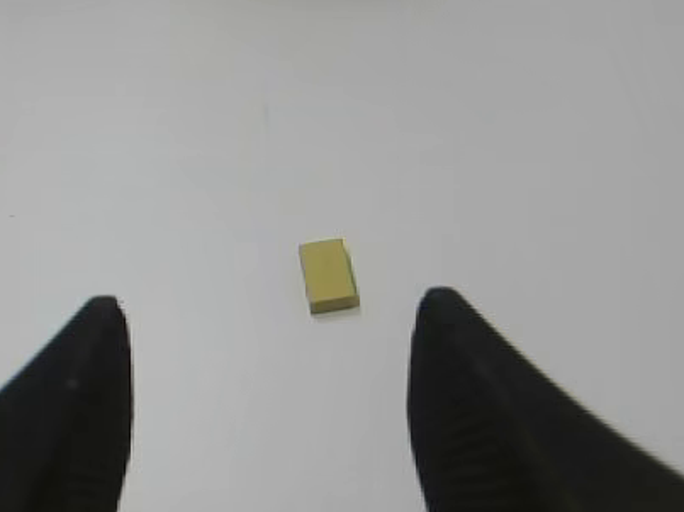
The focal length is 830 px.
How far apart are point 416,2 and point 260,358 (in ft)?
0.80

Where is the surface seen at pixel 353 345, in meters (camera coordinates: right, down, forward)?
(0.005, 0.038, 0.368)

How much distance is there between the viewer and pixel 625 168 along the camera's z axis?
42.2 cm

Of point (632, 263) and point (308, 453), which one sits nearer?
point (308, 453)

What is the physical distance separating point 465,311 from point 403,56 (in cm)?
37.2

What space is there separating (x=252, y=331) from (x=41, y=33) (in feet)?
0.79

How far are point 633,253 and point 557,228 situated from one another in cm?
3.5

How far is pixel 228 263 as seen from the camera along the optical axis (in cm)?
39.0

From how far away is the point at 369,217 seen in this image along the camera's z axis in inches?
15.92

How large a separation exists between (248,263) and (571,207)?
15.7 centimetres

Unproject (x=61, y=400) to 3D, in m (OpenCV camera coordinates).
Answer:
(-0.030, 0.015, 0.088)

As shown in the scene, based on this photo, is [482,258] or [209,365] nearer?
[209,365]

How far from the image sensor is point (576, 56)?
18.27 inches

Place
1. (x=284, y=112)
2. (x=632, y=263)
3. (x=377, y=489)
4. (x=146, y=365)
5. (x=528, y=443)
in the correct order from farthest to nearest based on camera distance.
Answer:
1. (x=284, y=112)
2. (x=632, y=263)
3. (x=146, y=365)
4. (x=377, y=489)
5. (x=528, y=443)

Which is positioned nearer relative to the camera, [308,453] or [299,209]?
[308,453]

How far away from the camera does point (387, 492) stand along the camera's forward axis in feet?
1.10

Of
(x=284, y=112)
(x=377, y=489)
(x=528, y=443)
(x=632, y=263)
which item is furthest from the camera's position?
(x=284, y=112)

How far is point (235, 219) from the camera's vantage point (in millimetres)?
403

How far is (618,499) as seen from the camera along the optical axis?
7.5cm

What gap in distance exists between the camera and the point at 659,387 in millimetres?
360

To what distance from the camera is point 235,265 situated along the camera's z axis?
0.39 meters

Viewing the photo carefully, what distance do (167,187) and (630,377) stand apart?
229 millimetres

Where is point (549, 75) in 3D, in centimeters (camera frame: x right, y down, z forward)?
(11.2, -9.9, 45.7)
